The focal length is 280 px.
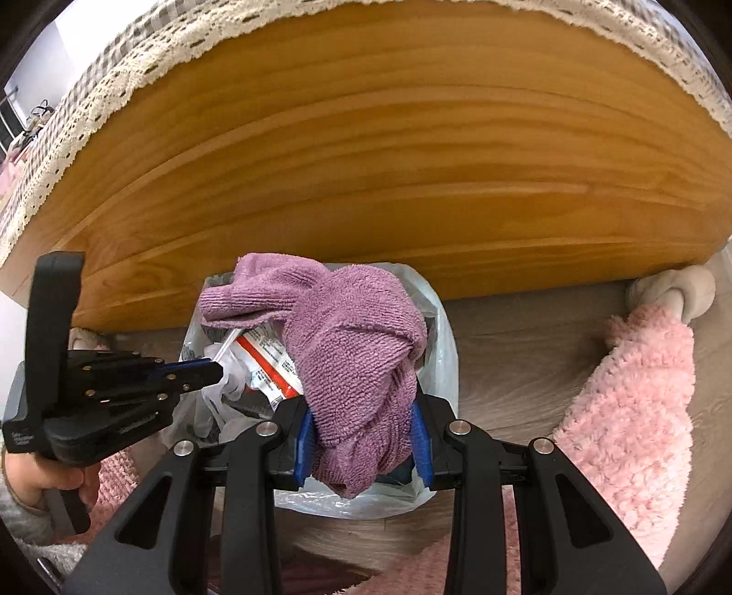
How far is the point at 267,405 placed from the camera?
0.247 m

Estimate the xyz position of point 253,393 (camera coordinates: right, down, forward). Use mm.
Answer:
(-107, 88, 250)

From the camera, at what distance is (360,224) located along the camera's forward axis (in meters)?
0.226

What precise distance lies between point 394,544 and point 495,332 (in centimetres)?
33.9

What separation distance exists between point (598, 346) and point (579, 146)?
348 mm

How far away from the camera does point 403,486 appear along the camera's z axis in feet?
0.611

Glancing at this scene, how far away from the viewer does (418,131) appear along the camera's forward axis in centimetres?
14.6

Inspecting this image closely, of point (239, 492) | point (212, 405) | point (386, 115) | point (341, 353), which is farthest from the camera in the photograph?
point (212, 405)

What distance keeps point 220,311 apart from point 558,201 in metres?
0.263

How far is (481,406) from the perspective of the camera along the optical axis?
13.44 inches

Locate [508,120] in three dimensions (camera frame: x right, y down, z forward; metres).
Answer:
(0.090, -0.113, 0.131)

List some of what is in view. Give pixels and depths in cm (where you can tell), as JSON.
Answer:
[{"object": "bin bag", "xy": [439, 329], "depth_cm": 19.2}, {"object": "bunched purple cloth", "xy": [357, 348], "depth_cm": 8.7}, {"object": "lace-edged checked cover", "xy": [91, 91]}]

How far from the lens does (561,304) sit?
0.366 m

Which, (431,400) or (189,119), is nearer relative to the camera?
(431,400)

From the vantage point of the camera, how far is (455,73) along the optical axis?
10.8 centimetres

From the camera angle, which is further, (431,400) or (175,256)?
(175,256)

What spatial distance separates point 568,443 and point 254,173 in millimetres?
334

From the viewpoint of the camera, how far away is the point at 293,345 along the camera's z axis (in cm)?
9.7
